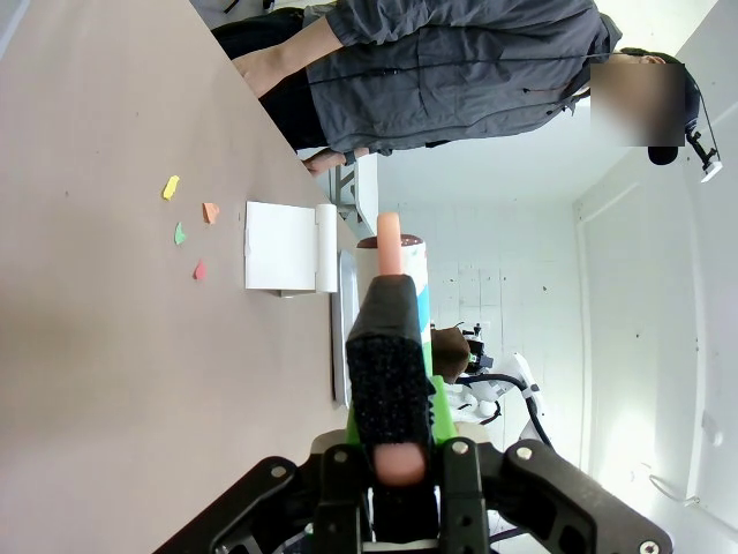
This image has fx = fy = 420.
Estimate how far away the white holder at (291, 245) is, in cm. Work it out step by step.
Physical size ≈ 11.1 cm
Opposite edges: (245, 249), (337, 249)
Size in the image = 337 − 245 = 92 px
Distance from the camera = focal length × physical size ÷ size in the image = 420 × 11.1 ÷ 92 = 50.7 cm
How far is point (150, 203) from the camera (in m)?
0.282
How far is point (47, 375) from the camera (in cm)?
17.8
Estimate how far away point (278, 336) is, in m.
0.569
